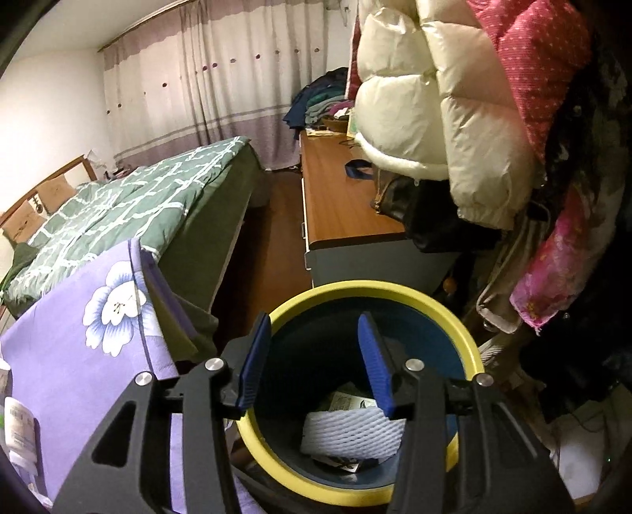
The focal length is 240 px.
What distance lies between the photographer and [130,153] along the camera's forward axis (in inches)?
90.18

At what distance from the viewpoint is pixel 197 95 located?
6.843 ft

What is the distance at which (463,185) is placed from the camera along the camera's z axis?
0.618 ft

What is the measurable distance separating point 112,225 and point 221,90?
2155mm

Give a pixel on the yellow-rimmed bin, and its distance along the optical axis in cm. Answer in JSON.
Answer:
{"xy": [466, 336], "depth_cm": 19.7}

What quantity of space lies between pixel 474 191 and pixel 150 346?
323mm

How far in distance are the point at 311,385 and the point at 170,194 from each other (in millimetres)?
988

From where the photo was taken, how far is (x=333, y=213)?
2.158 feet

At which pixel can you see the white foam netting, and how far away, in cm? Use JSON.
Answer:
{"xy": [352, 435], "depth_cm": 23.4}

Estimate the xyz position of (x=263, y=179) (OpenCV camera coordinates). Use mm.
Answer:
(-464, -740, 2145)

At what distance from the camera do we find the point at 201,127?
7.638 feet

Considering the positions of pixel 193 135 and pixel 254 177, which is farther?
pixel 193 135

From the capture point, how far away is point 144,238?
2.098 ft

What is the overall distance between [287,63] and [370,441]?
2954 millimetres

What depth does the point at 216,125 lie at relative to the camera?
233.4 centimetres

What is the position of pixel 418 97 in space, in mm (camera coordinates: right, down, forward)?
(112, -174, 200)

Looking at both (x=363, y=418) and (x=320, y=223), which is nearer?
(x=363, y=418)

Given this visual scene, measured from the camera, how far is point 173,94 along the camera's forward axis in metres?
2.007

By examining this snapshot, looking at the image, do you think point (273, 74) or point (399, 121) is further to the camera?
point (273, 74)
